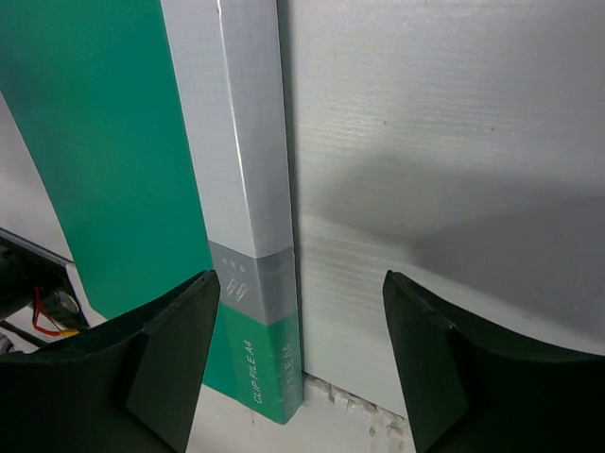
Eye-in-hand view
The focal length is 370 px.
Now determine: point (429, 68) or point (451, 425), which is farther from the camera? point (429, 68)
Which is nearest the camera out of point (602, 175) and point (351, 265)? point (602, 175)
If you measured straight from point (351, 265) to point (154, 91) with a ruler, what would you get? 12.2 centimetres
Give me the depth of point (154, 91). 17.2 centimetres
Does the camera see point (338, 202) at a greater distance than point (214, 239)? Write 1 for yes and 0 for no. 0
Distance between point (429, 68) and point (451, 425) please 9.9 centimetres
